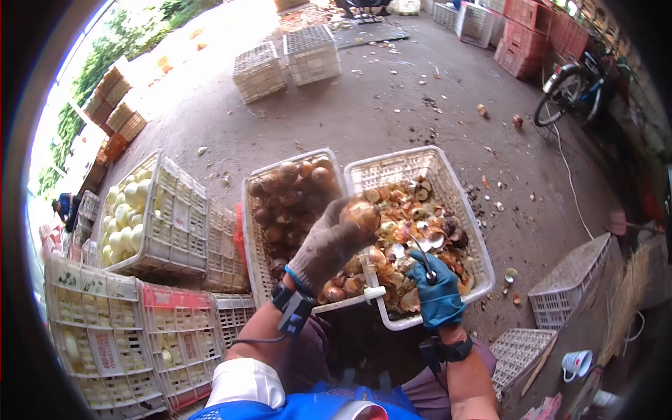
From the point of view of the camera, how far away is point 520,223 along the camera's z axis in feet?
2.803

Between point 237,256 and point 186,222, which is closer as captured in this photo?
point 186,222

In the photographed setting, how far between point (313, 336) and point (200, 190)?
629mm

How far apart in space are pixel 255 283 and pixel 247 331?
33.5 cm

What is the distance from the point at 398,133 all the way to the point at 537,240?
93.9 centimetres

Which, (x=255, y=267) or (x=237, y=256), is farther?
(x=237, y=256)

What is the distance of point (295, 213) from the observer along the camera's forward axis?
2.515ft

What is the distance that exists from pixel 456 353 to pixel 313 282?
10.77 inches

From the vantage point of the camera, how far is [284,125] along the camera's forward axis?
3.749 feet

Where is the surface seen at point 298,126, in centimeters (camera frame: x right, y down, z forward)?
(-32.7, -51.9, 113.3)

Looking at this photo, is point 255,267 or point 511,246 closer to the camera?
point 255,267

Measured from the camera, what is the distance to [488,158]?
100.6 cm

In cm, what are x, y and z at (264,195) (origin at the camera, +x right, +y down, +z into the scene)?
(-31.8, -7.7, 71.3)

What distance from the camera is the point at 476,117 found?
43.46 inches

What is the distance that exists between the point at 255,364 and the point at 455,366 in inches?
12.86

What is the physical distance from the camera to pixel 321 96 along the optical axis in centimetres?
120.2

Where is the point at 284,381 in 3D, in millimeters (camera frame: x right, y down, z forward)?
(-131, 308, 299)

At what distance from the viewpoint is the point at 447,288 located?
0.324 m

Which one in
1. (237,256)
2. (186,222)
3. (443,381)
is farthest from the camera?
(237,256)

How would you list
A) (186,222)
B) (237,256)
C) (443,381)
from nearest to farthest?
1. (443,381)
2. (186,222)
3. (237,256)

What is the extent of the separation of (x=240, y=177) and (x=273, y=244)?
51.0 centimetres

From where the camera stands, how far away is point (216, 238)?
69.2 centimetres

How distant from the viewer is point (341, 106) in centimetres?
117.5
